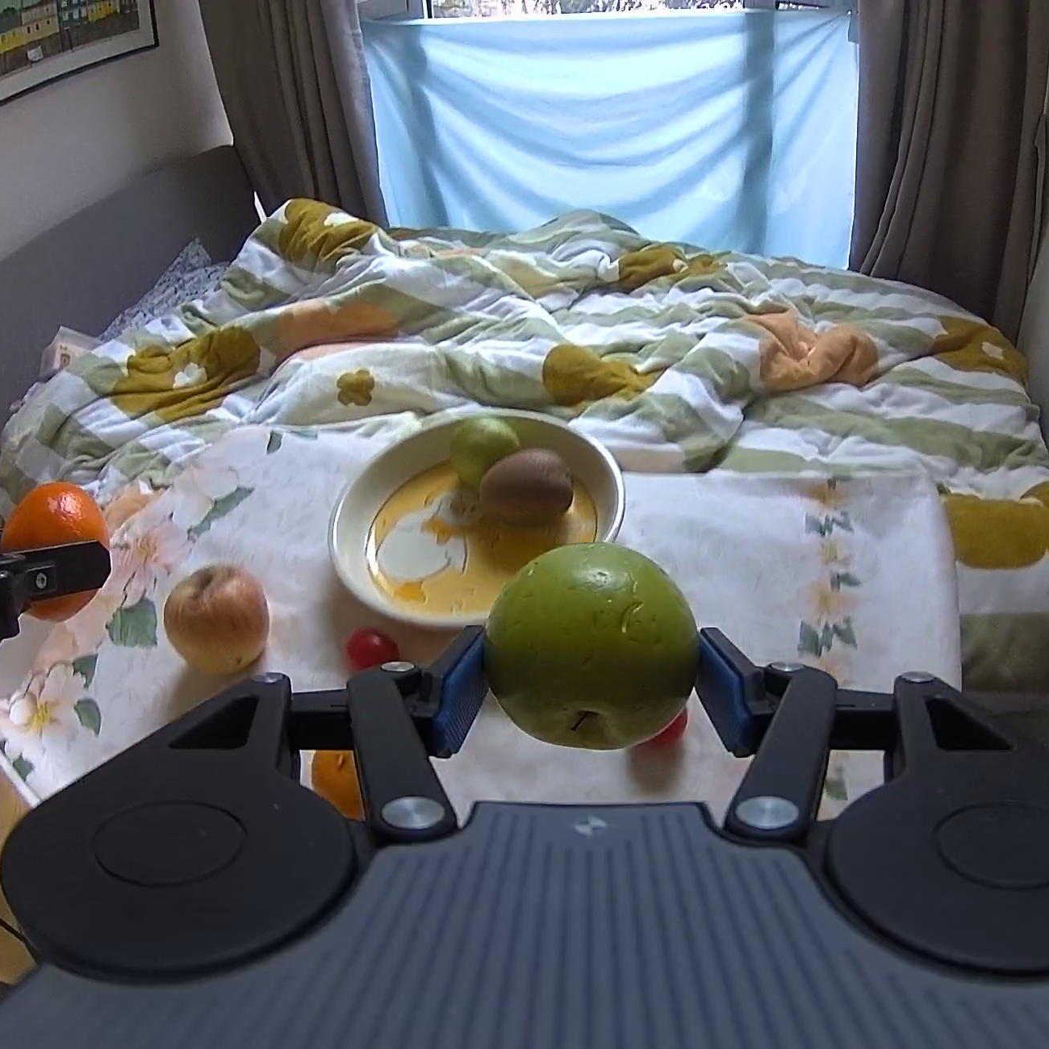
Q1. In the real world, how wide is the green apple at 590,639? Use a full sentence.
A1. The true width of the green apple at 590,639 is 4.4 cm.

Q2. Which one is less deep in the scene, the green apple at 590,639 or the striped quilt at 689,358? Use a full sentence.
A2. Comparing the green apple at 590,639 with the striped quilt, the nearer to the camera is the green apple.

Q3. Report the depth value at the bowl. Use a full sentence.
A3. The distance from the camera to the bowl is 44.0 cm.

